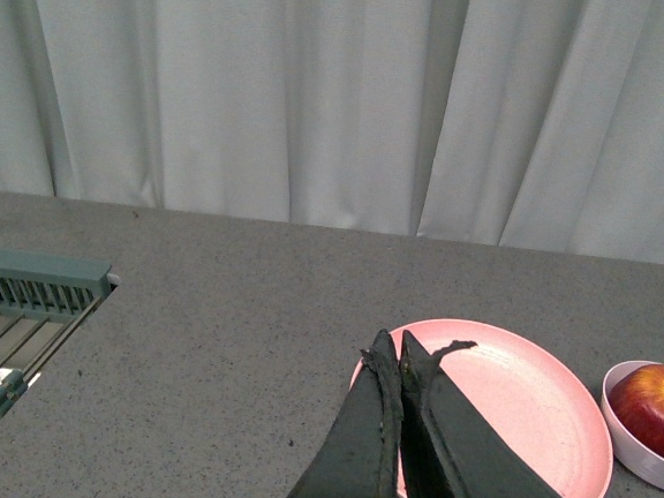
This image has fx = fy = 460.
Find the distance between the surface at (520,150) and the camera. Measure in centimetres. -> Depth: 63.2 centimetres.
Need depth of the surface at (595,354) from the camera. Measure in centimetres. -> Looks like 51.1 centimetres.
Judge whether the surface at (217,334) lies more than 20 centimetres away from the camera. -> Yes
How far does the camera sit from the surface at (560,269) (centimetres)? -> Maybe 65.6 centimetres.
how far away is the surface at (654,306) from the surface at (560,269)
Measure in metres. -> I get 0.124 metres.
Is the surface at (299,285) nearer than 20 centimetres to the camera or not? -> No
